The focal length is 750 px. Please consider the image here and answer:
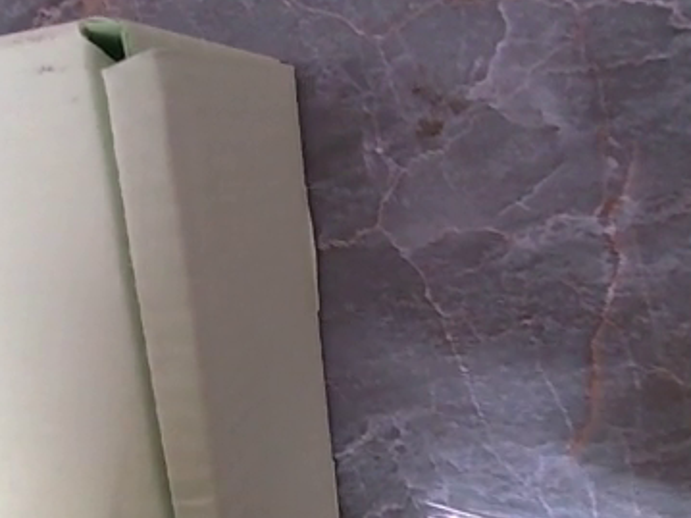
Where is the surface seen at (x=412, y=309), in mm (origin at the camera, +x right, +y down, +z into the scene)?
(10, 8, 114)

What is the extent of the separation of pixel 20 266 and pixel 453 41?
0.063 meters

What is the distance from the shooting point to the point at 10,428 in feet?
0.296

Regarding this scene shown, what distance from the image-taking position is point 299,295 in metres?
0.111

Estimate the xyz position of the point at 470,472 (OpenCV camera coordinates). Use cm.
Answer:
(1.9, 3.3, 11.5)

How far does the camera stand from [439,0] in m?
0.104

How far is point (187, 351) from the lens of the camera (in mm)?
82

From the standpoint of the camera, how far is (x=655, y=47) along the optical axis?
9.6 centimetres

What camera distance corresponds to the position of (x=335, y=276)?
11.7cm

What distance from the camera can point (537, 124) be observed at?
0.336 feet

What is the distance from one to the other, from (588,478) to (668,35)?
0.061 metres

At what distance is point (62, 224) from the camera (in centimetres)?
8.2

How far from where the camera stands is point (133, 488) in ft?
0.281

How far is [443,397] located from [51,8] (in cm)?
9.0

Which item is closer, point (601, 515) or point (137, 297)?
point (137, 297)

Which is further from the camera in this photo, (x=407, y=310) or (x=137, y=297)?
(x=407, y=310)

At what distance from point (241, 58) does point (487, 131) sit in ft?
0.114

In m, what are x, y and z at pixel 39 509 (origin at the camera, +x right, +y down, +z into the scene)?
(-0.038, 0.031, 0.091)

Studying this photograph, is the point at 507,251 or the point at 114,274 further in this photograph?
the point at 507,251

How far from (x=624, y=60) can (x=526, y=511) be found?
66 mm

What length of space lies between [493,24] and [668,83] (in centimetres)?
2.4
